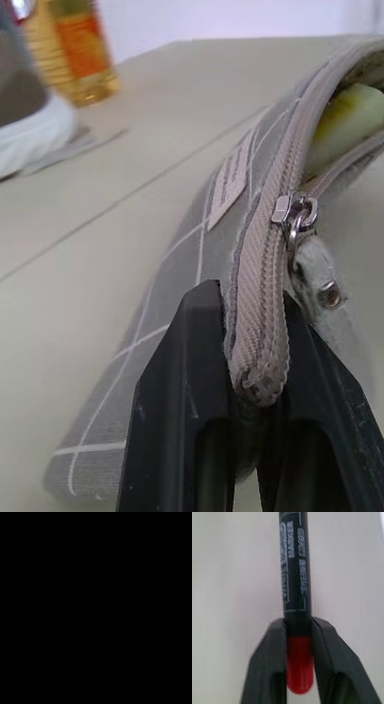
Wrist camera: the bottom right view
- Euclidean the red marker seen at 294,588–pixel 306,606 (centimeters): 1.2
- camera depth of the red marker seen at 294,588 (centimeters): 8.3
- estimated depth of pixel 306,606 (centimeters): 8.6
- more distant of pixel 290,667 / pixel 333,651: pixel 290,667
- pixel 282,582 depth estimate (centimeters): 8.8
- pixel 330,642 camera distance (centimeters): 6.8
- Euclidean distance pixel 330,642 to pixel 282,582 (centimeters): 4.1
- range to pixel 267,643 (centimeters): 6.9
